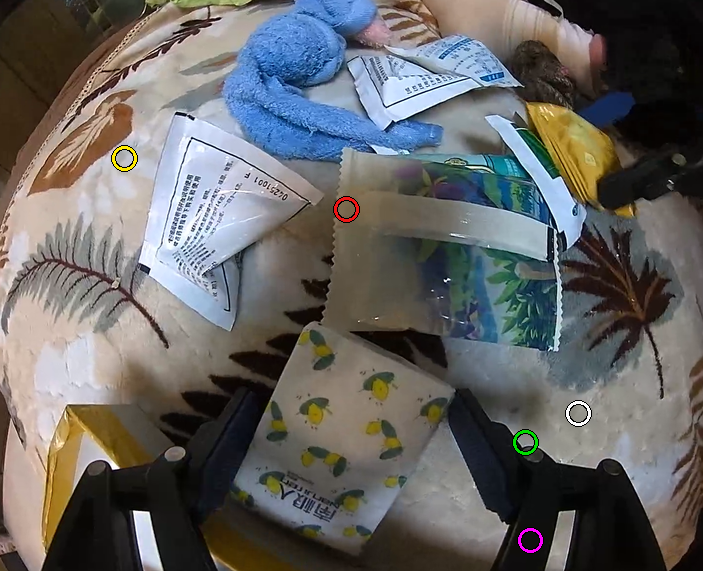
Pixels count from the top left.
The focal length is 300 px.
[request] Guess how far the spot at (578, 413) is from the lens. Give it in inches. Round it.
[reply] 4
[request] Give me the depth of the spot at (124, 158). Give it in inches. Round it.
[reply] 6
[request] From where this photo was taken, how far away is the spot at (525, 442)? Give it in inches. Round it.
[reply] 4
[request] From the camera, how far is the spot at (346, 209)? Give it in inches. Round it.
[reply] 4
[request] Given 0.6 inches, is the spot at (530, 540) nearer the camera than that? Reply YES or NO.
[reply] NO
